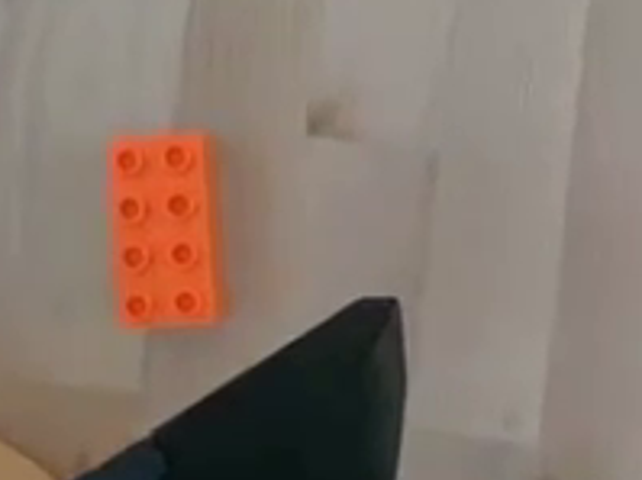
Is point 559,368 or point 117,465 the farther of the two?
point 559,368

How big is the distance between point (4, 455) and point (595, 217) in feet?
0.705

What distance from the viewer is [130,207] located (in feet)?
1.220

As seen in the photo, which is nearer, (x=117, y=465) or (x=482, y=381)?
(x=117, y=465)

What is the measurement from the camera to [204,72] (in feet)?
1.267

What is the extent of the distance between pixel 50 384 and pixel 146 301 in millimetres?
56

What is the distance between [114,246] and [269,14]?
98 millimetres

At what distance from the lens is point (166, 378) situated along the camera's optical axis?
39.3 cm

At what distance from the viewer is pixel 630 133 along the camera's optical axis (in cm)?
36.3

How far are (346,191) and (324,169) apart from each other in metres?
0.011

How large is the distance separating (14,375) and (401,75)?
0.171 meters

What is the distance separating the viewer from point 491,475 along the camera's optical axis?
14.84 inches

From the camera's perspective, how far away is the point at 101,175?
39.3 cm

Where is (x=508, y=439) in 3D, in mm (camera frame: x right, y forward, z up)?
(68, 375, -72)

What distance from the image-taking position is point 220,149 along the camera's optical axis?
386mm

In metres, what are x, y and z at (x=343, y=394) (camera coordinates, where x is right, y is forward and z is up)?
(0.002, 0.085, -0.012)

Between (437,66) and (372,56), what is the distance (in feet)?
0.076

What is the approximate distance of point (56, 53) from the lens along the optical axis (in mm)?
394

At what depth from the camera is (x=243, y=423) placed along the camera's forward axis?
0.257 feet

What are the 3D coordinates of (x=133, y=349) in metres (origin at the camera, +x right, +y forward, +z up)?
(-0.062, 0.394, -0.038)

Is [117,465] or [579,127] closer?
[117,465]
